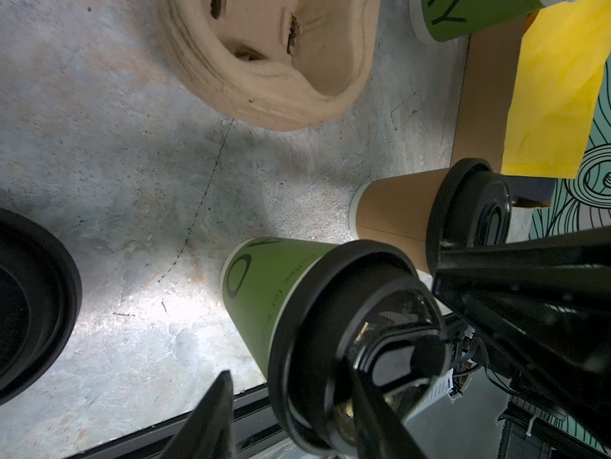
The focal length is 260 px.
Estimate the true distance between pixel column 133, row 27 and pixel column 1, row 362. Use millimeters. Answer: 164 mm
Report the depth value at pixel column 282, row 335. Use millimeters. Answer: 90 mm
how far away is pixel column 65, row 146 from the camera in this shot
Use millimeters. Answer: 124 mm
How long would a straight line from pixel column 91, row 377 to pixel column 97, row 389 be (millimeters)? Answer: 9 mm
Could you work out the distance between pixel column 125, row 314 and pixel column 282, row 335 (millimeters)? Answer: 119 mm
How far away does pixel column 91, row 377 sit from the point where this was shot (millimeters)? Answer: 141 mm
